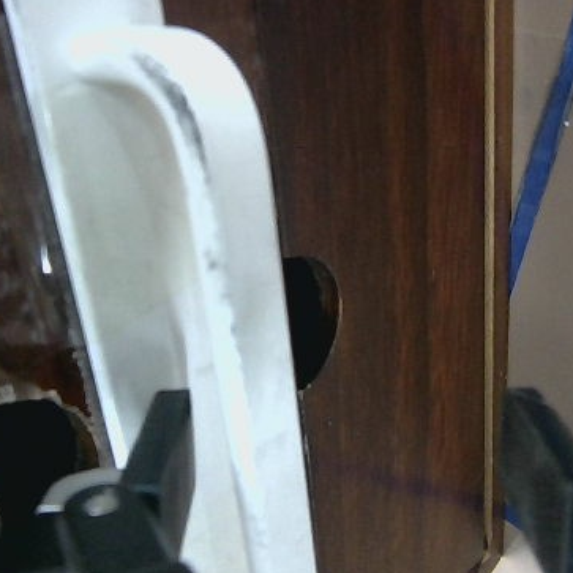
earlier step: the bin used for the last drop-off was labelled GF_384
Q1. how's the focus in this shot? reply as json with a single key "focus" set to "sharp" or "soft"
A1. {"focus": "soft"}

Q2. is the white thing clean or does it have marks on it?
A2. marked with dark smudges

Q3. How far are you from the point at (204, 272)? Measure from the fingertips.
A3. 2.3 in

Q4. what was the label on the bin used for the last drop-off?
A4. GF_384

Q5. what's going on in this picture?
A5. a close-up of a scuffed white object with a raised rounded edge against a dark brown wood-grain surface with a dark hole in it, with blurry dark gripper parts at the bottom.

